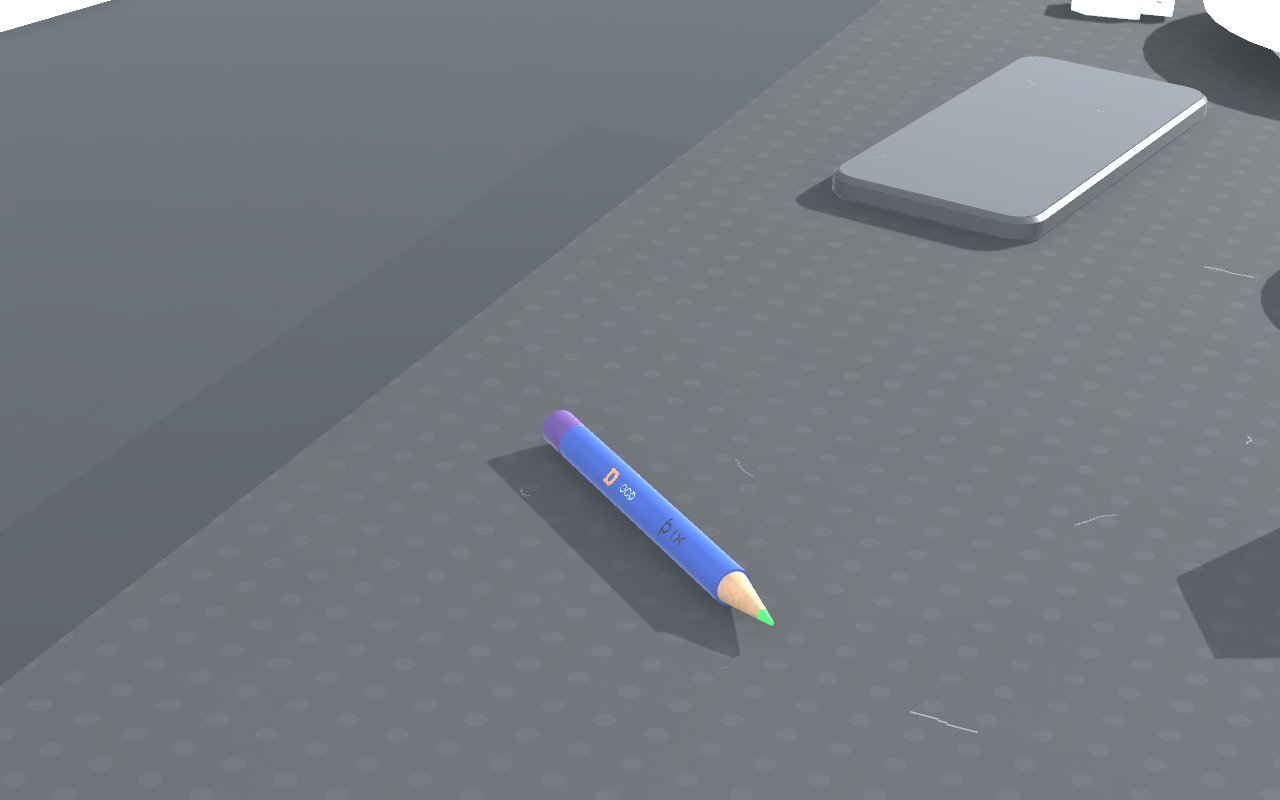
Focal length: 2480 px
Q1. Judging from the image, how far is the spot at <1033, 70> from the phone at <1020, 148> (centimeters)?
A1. 8.0cm

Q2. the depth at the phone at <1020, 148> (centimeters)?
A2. 80.5cm

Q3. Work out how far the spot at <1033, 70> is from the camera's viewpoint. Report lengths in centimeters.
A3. 87.5cm

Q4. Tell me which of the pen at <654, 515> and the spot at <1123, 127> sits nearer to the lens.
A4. the pen at <654, 515>

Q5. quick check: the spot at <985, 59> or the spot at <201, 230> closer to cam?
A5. the spot at <985, 59>

